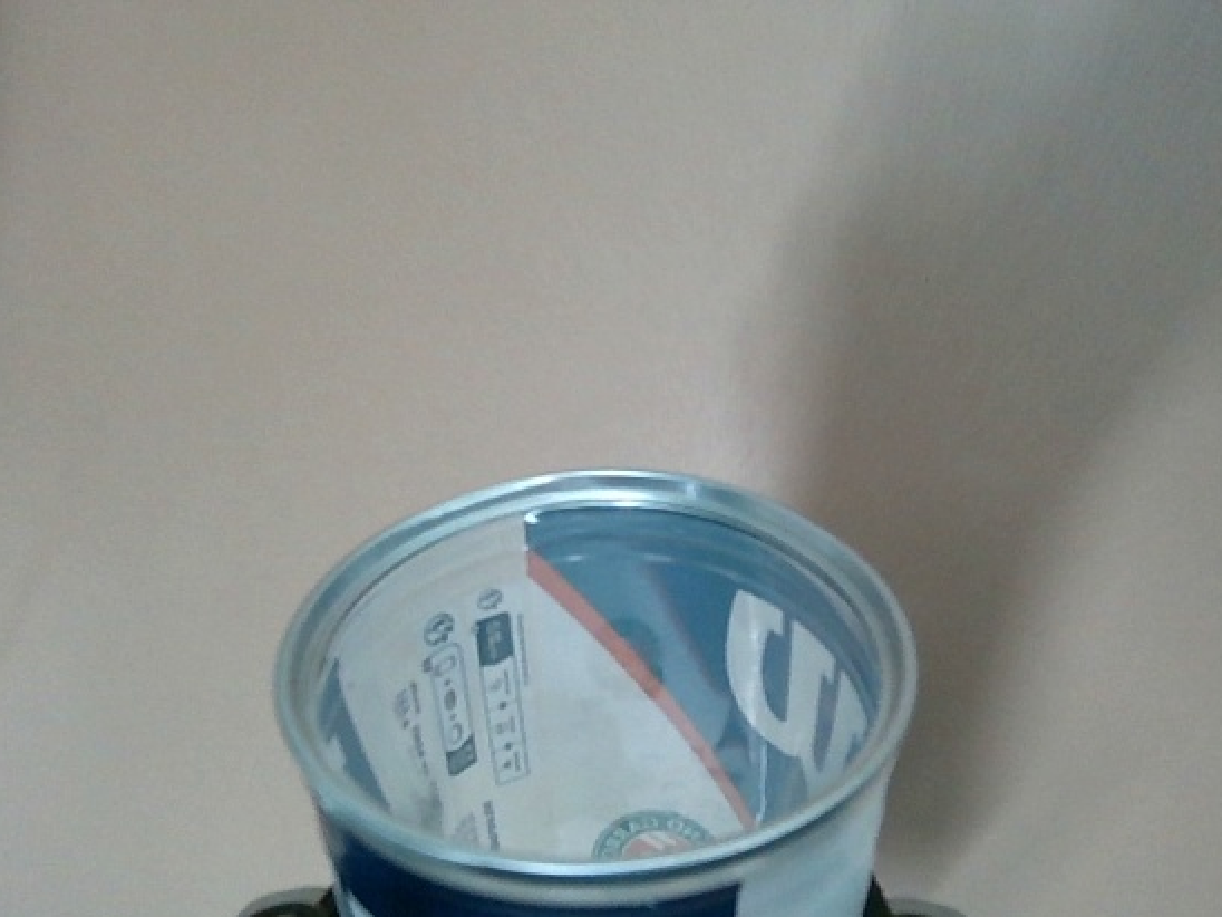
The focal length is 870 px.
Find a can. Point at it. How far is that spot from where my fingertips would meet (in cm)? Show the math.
Where the fingertips would meet: pixel (619, 872), depth: about 16.4 cm
Can: pixel (594, 708), depth: about 16.1 cm
Ahead = object depth - fingertip depth = 16.1 - 16.4 = -0.3 cm
Right of the fingertips: about -0.4 cm
Down from the fingertips: about -3.2 cm
Distance = sqrt(ahead^2 + right^2 + down^2) = sqrt((-0.3)^2 + (-0.4)^2 + (-3.2)^2) = 3.2 cm
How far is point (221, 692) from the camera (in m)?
0.36
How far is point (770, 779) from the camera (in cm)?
15.3
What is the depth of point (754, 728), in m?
0.15
